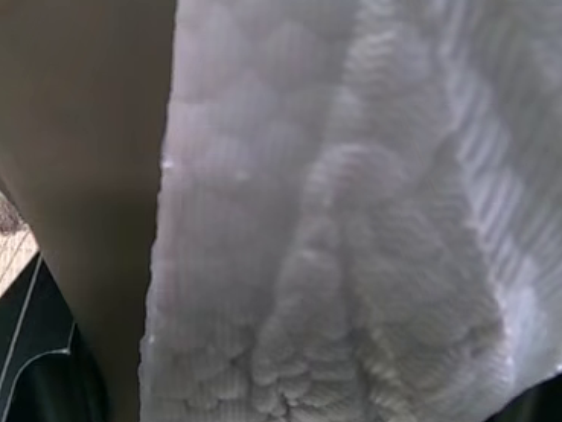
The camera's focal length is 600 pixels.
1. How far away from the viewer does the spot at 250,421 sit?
7 cm.
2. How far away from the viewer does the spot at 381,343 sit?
7 cm.
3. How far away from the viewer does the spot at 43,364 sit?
6 cm.
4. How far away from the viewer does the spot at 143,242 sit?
6 cm.
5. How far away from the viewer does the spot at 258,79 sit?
6 cm.
